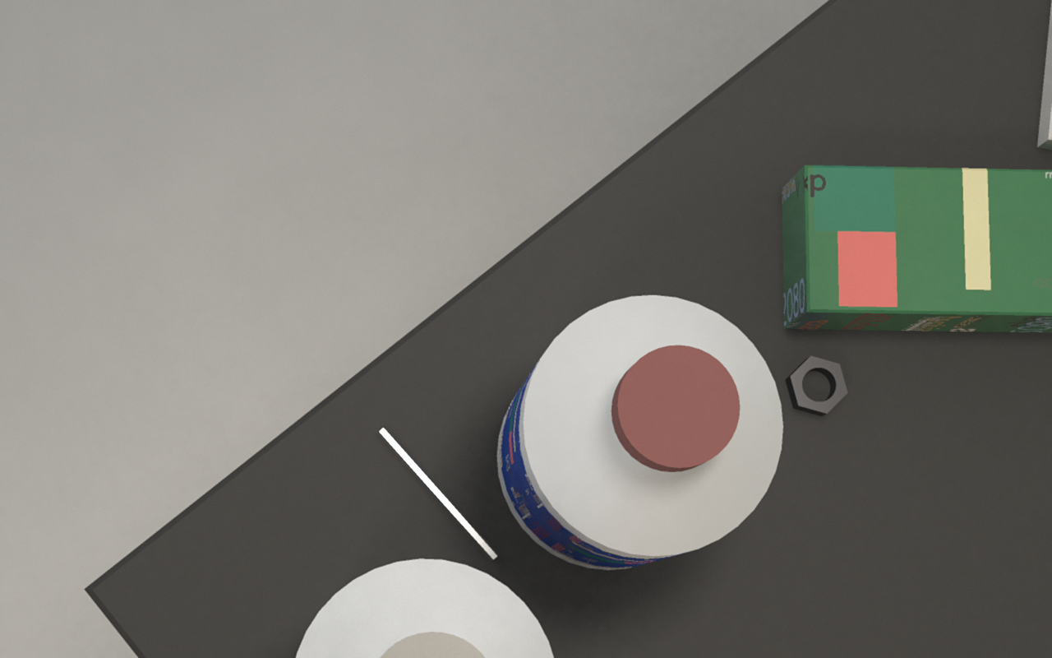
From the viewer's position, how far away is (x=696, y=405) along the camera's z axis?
0.526m

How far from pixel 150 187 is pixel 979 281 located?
102.3 centimetres

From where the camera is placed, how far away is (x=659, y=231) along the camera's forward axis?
2.227 feet

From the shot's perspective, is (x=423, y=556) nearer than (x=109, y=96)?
Yes

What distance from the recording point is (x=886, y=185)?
0.650m

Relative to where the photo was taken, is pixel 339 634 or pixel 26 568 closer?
pixel 339 634

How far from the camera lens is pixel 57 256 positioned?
1568mm

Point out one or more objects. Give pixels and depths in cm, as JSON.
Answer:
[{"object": "nut", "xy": [831, 376], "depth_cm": 67.0}, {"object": "bottle", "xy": [640, 434], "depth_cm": 52.4}]

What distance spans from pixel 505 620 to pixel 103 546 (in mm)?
1052

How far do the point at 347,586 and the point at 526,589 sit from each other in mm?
126

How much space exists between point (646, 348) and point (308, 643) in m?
0.112

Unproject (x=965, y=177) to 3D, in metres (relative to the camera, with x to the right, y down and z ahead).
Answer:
(0.132, -0.046, 0.652)

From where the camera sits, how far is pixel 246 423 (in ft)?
5.123

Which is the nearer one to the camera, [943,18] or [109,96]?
[943,18]

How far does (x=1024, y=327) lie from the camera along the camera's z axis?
67.3 centimetres

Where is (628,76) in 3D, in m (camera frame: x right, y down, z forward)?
(0.077, -0.189, 1.623)

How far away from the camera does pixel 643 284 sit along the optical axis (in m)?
0.676

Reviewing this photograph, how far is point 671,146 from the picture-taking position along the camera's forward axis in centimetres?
68.3
